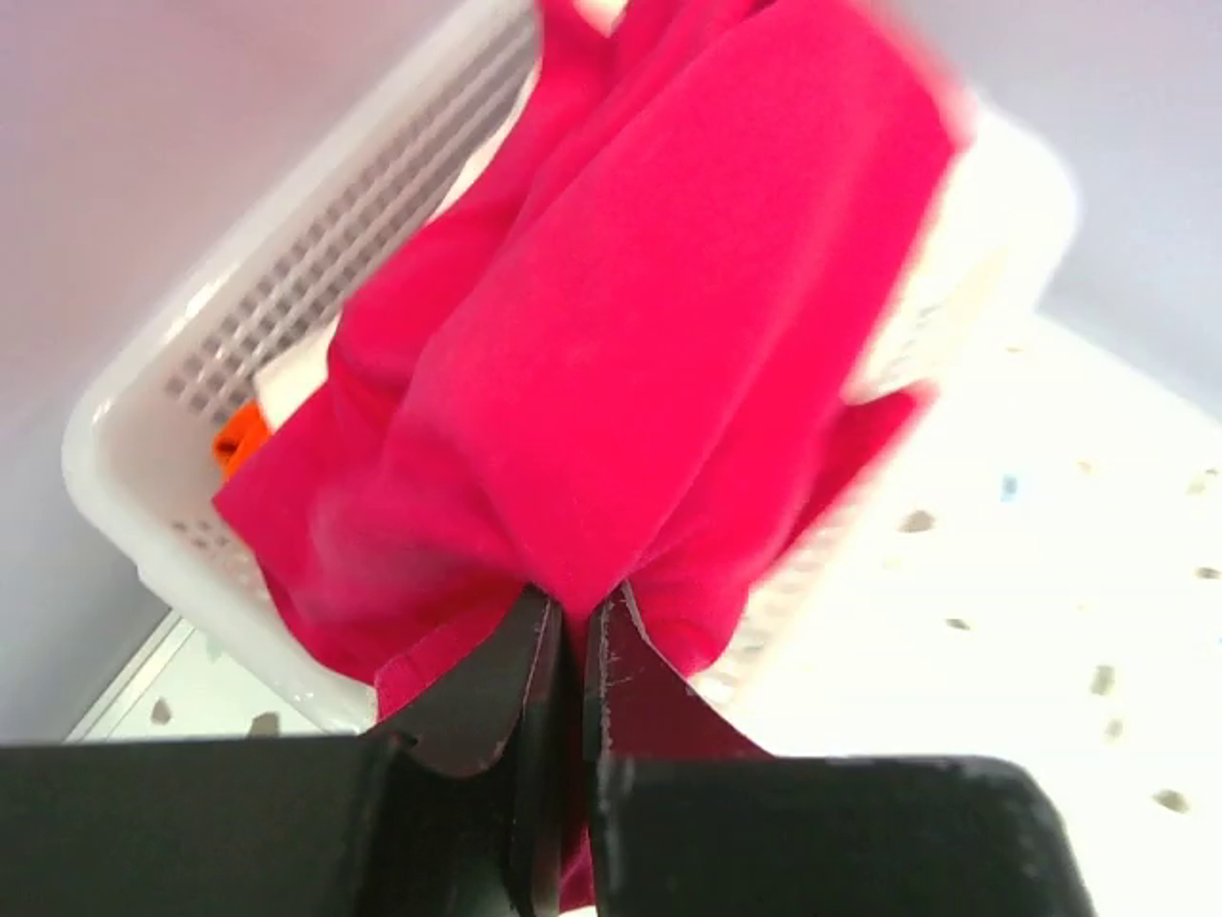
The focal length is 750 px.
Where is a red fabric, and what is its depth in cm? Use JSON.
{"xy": [579, 400], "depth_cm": 13.0}
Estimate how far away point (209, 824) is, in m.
0.031
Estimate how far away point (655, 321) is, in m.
0.134
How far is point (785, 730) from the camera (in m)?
0.352
